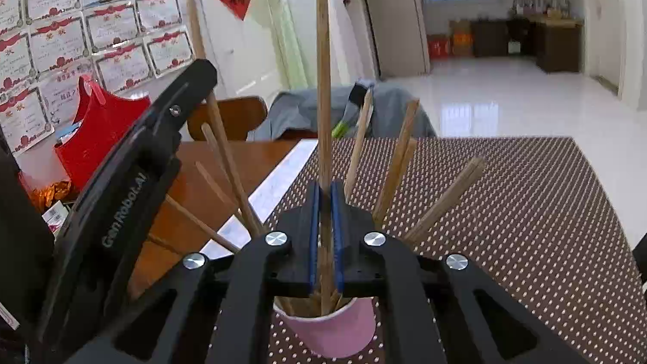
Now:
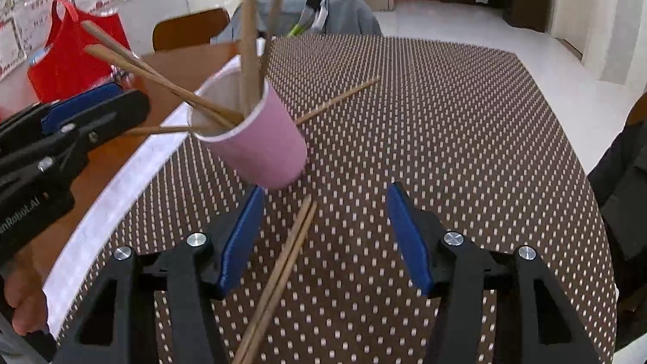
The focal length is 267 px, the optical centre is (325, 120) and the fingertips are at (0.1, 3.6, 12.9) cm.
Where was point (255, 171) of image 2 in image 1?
[318, 344]
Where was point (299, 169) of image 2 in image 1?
[362, 345]
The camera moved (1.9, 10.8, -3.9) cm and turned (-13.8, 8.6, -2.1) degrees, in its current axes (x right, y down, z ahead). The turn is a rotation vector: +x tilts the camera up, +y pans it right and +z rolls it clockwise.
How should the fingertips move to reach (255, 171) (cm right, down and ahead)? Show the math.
In image 1: (318, 344)
Lens distortion: too large to triangulate
Depth by eye ≈ 23.9 cm
Right of the camera ≈ -6.5 cm
Down from the camera ≈ 4.7 cm
From the fingertips = (right, down, depth) - fingertips = (-6.5, 4.7, 23.9) - (0.1, 3.6, 12.9) = (-6.6, 1.1, 11.0) cm
If I closed now, would that point be between the fingertips? no
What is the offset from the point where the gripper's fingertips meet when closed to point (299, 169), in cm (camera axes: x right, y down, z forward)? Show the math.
In image 1: (362, 345)
Lens distortion: too large to triangulate
Depth by eye ≈ 28.0 cm
Right of the camera = (x - centre x) · depth / focal length = (299 - 325) · 28.0 / 267 = -2.7 cm
Down from the camera = (y - centre y) · depth / focal length = (169 - 120) · 28.0 / 267 = 5.1 cm
From the fingertips = (right, down, depth) - fingertips = (-2.7, 5.1, 28.0) - (0.1, 3.6, 12.9) = (-2.8, 1.5, 15.1) cm
If I closed now, would that point be between the fingertips? no
